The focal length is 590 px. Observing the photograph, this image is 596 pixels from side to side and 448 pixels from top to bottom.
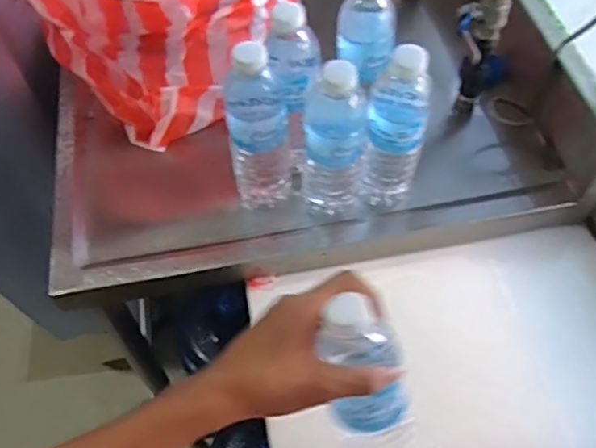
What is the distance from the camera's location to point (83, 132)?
75.7 cm

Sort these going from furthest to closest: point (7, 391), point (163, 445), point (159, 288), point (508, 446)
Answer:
point (7, 391), point (159, 288), point (508, 446), point (163, 445)

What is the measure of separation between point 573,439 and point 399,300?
0.216 metres

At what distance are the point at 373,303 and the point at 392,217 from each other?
29.7 centimetres

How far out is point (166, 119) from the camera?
0.729 m

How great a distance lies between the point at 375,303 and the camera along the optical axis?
40.9 centimetres

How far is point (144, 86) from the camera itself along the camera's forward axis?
71.3 centimetres

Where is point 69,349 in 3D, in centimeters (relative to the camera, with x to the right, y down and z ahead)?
(-58.0, 32.0, 148.5)

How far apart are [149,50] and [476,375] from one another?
20.11 inches

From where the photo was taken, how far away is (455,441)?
583mm

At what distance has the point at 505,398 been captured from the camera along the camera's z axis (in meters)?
0.602

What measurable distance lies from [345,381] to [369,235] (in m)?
0.315

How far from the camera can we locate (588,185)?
668 millimetres

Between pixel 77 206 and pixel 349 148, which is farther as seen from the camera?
pixel 77 206

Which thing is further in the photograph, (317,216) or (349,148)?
(317,216)

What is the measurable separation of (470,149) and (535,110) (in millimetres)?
96

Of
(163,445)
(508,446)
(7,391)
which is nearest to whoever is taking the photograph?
(163,445)

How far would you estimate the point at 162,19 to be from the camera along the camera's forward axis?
64.2cm

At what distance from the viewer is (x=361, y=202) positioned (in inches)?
27.04

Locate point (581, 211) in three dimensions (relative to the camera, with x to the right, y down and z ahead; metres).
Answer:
(0.326, -0.015, 0.687)

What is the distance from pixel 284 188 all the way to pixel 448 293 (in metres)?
0.222

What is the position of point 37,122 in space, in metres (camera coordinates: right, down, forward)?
(-0.417, -0.163, 0.941)

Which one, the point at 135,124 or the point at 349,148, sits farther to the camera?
the point at 135,124
